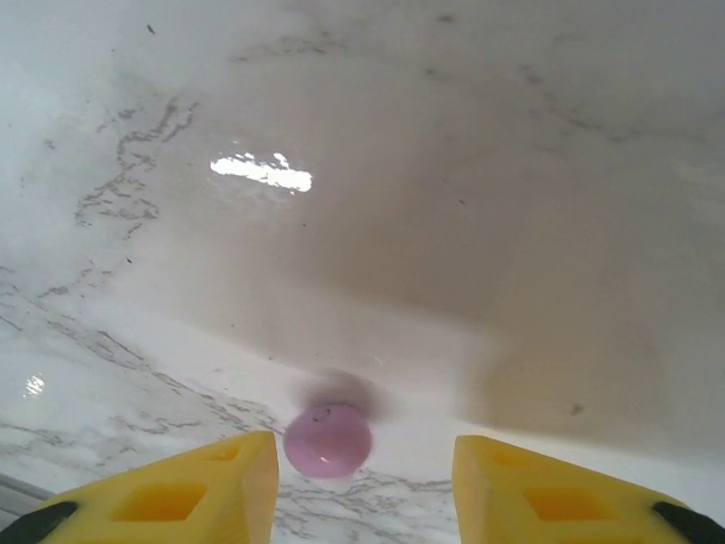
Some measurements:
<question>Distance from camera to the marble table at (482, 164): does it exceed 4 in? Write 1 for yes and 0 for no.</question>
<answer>0</answer>
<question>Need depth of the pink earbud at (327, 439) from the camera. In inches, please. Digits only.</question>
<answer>4.0</answer>
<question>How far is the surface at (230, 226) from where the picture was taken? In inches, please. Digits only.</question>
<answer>3.5</answer>
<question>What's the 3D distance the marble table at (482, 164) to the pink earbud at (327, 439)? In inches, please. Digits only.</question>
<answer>2.6</answer>
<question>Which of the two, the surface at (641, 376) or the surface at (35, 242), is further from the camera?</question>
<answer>surface at (35, 242)</answer>
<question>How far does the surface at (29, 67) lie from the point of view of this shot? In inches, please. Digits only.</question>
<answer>3.2</answer>
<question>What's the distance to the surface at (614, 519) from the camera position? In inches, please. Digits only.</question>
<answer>2.4</answer>
